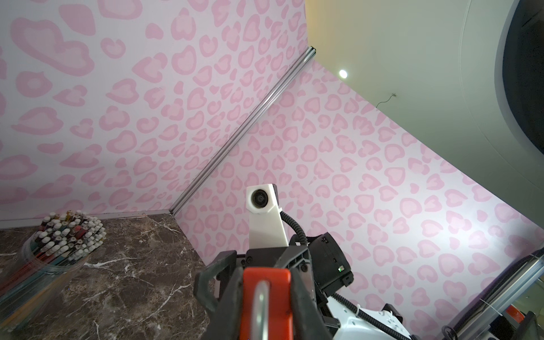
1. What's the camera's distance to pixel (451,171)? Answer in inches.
roughly 27.4 inches
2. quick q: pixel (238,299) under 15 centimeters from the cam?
yes
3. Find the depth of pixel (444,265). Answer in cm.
roughly 65.9 centimeters
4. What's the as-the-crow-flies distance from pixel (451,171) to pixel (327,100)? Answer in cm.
roughly 52.1 centimeters
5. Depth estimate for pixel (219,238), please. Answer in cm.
roughly 87.0 centimeters
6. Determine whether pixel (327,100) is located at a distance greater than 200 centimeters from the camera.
no
